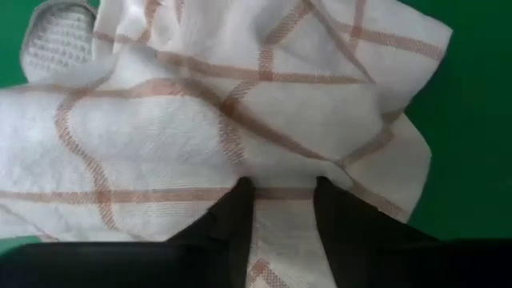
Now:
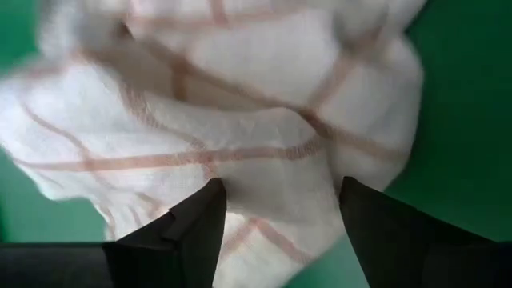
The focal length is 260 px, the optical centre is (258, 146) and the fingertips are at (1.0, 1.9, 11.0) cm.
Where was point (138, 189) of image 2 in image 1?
[149, 228]
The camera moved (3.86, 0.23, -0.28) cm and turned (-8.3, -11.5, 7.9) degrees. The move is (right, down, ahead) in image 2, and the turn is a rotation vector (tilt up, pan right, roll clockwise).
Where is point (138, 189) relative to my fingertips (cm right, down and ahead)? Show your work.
Match in image 1: (149, 228)
Lens distortion: small
With the camera's turn undone = (149, 228) rotated by (8.3, 11.5, -7.9) degrees = (217, 194)
Shift in x = 217 - 138 = 79 px
Pixels from centre = 217 - 258 = -41 px
Depth = (focal length × move right - pixels from centre × move ahead) / shift = (260 × 3.86 - (-41) × (-0.28)) / 79 = (1003.6 - 11.48) / 79 = 992.12 / 79 = 12.6 cm
Right of the camera = (x - centre x) × depth / focal length = (138 - 258) × 12.6 / 260 = -5.8 cm
Down from the camera = (y - centre y) × depth / focal length = (189 - 146) × 12.6 / 260 = 2.1 cm
From the fingertips = (right, down, depth) - fingertips = (-5.8, 2.1, 12.6) - (1.0, 1.9, 11.0) = (-6.8, 0.2, 1.6) cm
Between the fingers? no
